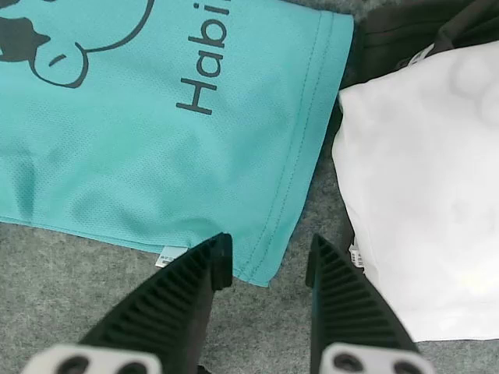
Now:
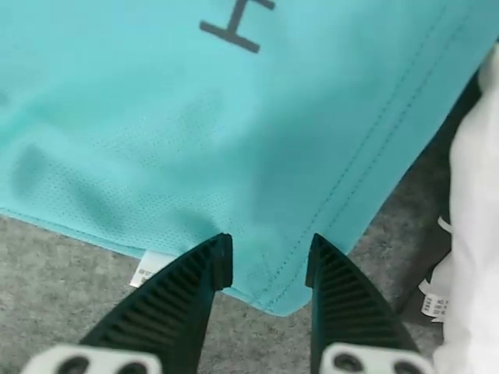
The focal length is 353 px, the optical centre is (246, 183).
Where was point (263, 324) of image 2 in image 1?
[249, 296]
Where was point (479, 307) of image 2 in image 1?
[372, 247]
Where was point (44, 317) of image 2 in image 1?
[92, 313]
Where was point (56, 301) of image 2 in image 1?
[100, 299]
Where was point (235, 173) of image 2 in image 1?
[209, 187]
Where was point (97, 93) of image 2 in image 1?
[119, 150]
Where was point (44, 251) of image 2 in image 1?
[91, 261]
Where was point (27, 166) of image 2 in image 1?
[79, 200]
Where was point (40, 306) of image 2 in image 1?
[89, 304]
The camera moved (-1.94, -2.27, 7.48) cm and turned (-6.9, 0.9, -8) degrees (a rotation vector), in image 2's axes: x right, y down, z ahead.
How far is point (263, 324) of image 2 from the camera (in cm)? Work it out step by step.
Same point in image 1: (249, 296)
Lens distortion: small
Corrected for the turn = (249, 296) rotated by (6.9, -0.9, 8) degrees = (231, 250)
Parallax in y = 250 − 324 = -74 px
Pixels from centre = 250 − 183 = 67 px
Depth = (focal length × move down − pixels from centre × move ahead) ÷ parallax = (353 × (-2.27) − 67 × 7.48) ÷ (-74) = (-801.31 − 501.16) ÷ (-74) = -1302.47 ÷ (-74) = 17.6 cm
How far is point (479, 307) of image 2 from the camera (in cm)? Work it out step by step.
Same point in image 1: (372, 247)
Lens distortion: small
Corrected for the turn = (372, 247) rotated by (6.9, -0.9, 8) degrees = (357, 220)
Parallax in x = 357 − 479 = -122 px
Pixels from centre = 357 − 246 = 111 px
Depth = (focal length × move right − pixels from centre × move ahead) ÷ parallax = (353 × (-1.94) − 111 × 7.48) ÷ (-122) = (-684.82 − 830.28) ÷ (-122) = -1515.1 ÷ (-122) = 12.4 cm
